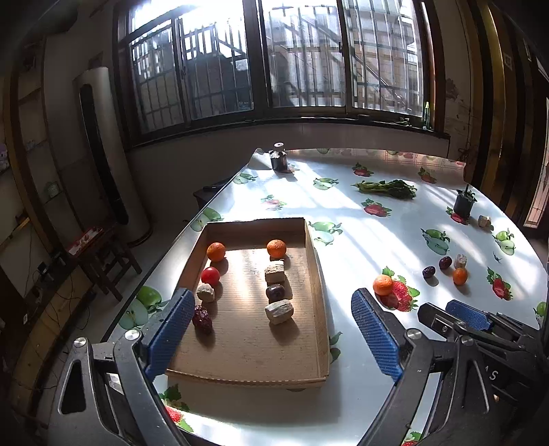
The distance from the camera to the spot at x=133, y=210 is 1.64 m.
The distance separating the spot at x=319, y=124 and the spot at x=219, y=138 is roughly 0.72 m.
Between the spot at x=94, y=242 and the spot at x=219, y=138, the greater distance from the camera belongs to the spot at x=219, y=138.
The spot at x=319, y=124 is farther from the camera than the spot at x=214, y=302 by 0.91 m.
From the viewpoint of this photo, the spot at x=410, y=278 is 0.30 m away.
The picture puts the spot at x=119, y=144 at a depth of 1.37 m.
